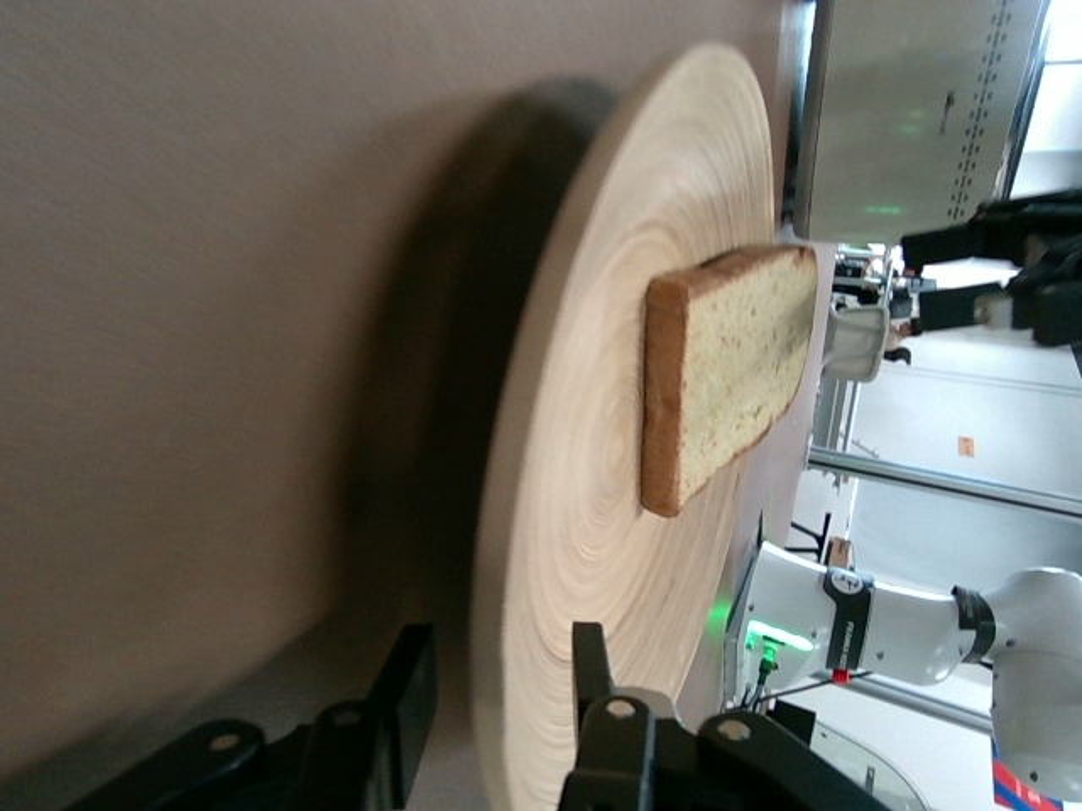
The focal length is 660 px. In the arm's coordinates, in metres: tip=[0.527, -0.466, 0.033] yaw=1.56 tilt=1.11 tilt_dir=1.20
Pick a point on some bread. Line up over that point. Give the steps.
Bread: at (727, 320)
Where the gripper would land: (505, 660)
Offset right in the picture ≈ 0.186 m
Offset up in the picture ≈ 0.042 m
Picture right, in the arm's axes = (cos(yaw), sin(yaw)) = (cos(1.56), sin(1.56)) = (0.011, 1.000)
Picture up, in the arm's axes = (-sin(yaw), cos(yaw)) = (-1.000, 0.011)
Move = offset right × picture right + offset up × picture up = 0.186 × (0.011, 1.000) + 0.042 × (-1.000, 0.011) = (-0.040, 0.186) m
Goal = tip + move = (0.527, -0.466) + (-0.040, 0.186) = (0.487, -0.280) m
Distance to move = √((-0.040)² + 0.186²) = 0.190 m
Already lined up (within 0.02 m)? 0.190 ≥ 0.02, so no
